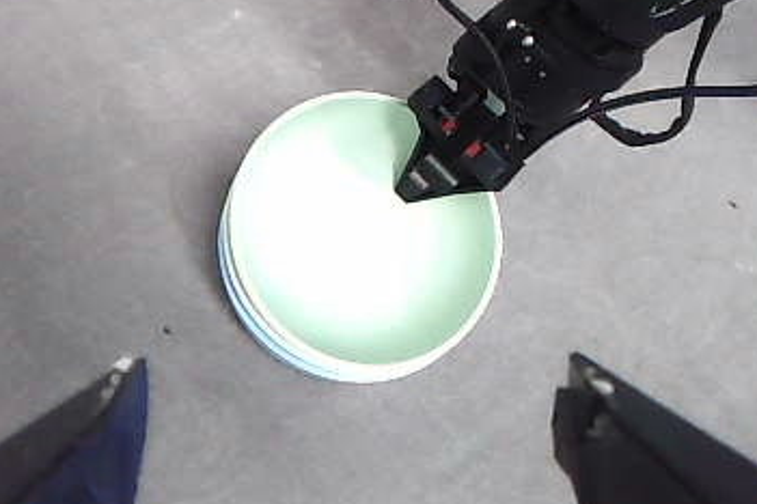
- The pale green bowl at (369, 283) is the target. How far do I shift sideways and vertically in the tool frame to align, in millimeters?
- 8 millimeters right and 154 millimeters down
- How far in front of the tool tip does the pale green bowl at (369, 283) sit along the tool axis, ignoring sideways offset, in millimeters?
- around 351 millimeters
